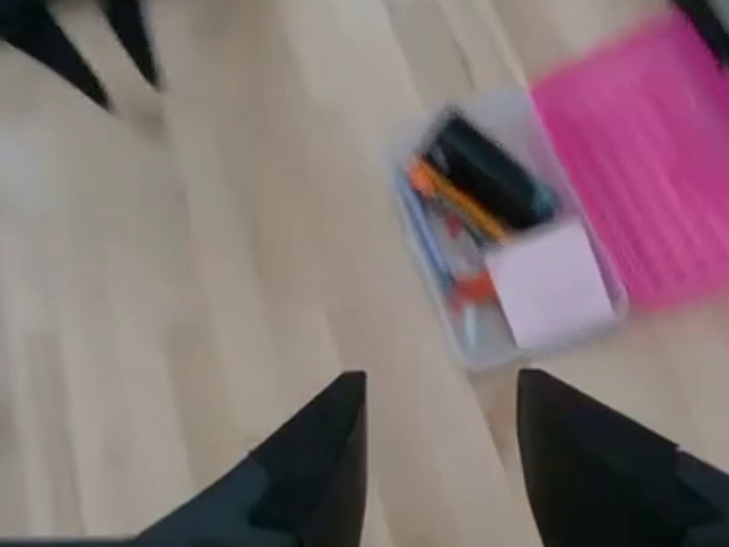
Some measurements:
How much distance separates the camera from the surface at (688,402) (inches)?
About 17.5 in
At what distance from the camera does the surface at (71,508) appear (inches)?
About 20.0 in
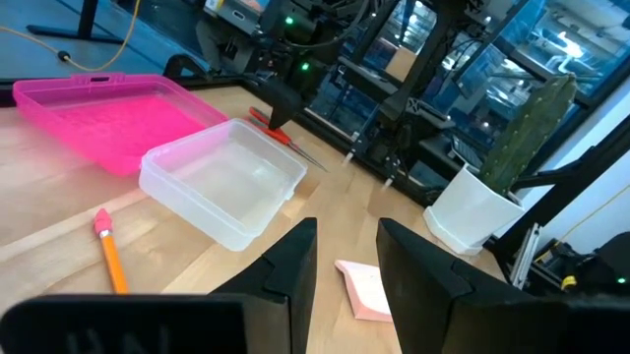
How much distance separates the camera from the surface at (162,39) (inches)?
About 136.4 in
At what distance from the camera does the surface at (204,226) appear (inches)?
About 12.4 in
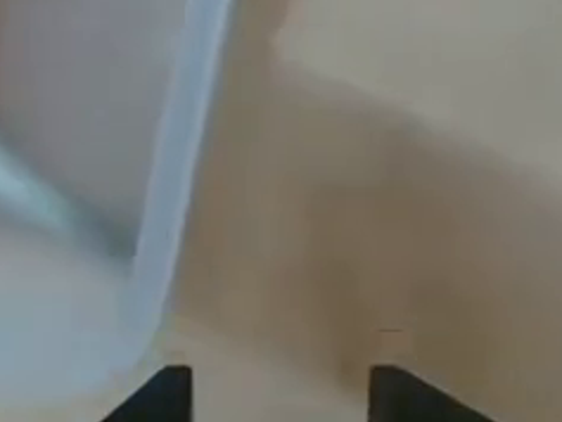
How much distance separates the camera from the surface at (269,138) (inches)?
About 5.3 in
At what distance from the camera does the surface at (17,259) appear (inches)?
About 5.5 in
